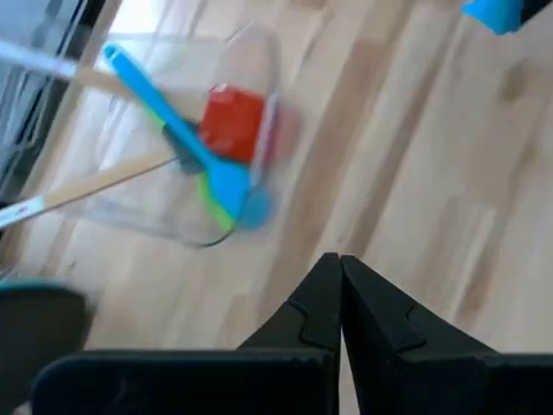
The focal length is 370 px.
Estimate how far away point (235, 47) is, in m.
0.40
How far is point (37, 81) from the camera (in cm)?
44.9
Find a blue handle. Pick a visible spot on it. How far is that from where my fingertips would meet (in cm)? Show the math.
Where the fingertips would meet: at (336, 276), depth ≈ 11.0 cm
Blue handle: at (129, 73), depth ≈ 33.8 cm
Ahead = object depth − fingertip depth = 33.8 − 11.0 = 22.8 cm
Right of the fingertips ≈ -16.7 cm
Down from the fingertips ≈ -14.5 cm
Distance = √(ahead² + right² + down²) = √(22.8² + (-16.7)² + (-14.5)²) = 31.8 cm
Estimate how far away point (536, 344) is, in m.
0.29
